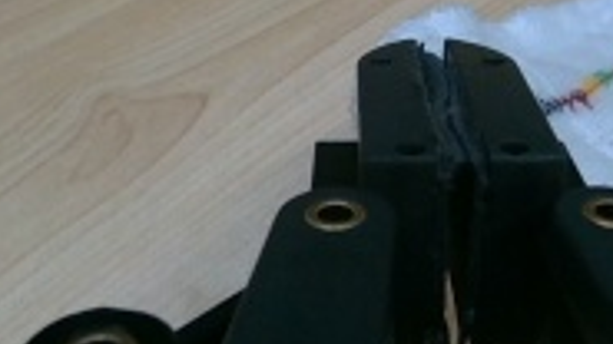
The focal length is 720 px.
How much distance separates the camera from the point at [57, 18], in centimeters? 20.3
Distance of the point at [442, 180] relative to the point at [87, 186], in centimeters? 10.9
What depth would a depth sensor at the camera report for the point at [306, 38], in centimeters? 19.4
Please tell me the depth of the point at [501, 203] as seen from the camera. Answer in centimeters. 8.4
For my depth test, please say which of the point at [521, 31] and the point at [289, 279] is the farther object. point at [521, 31]
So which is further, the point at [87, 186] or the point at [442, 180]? point at [87, 186]
